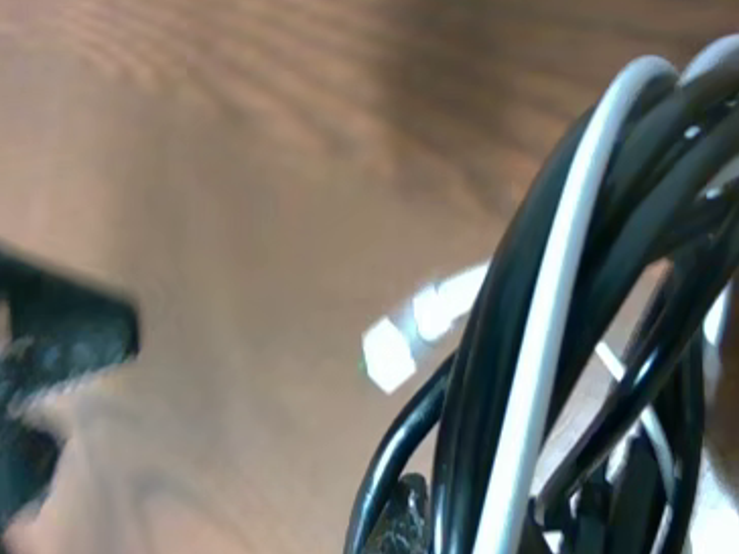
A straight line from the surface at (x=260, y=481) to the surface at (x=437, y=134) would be 17.3 centimetres long.
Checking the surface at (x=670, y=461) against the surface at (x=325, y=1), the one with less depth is the surface at (x=670, y=461).
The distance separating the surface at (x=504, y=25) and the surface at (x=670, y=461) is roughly 14.7 centimetres.
